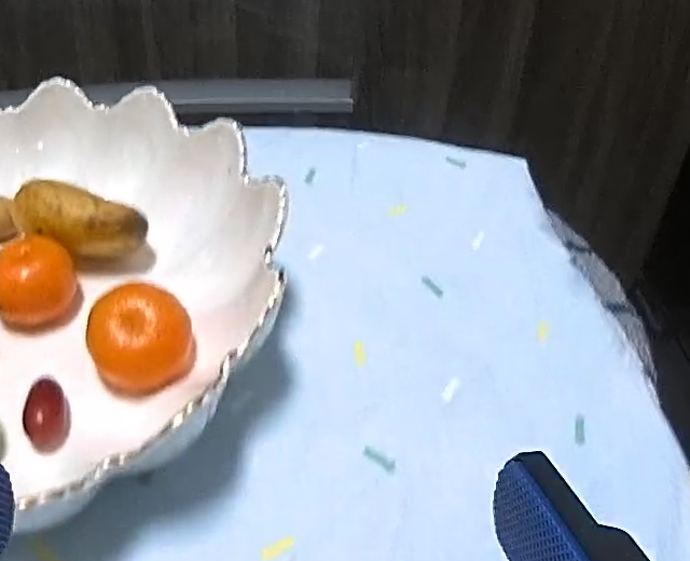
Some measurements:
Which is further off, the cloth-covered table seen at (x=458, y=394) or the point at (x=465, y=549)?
the cloth-covered table seen at (x=458, y=394)

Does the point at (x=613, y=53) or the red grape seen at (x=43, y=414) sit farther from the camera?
the point at (x=613, y=53)

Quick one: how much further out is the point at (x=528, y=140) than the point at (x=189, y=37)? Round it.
13 centimetres

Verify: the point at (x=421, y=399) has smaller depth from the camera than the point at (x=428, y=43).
yes

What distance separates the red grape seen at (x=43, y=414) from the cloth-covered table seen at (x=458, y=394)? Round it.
19 centimetres

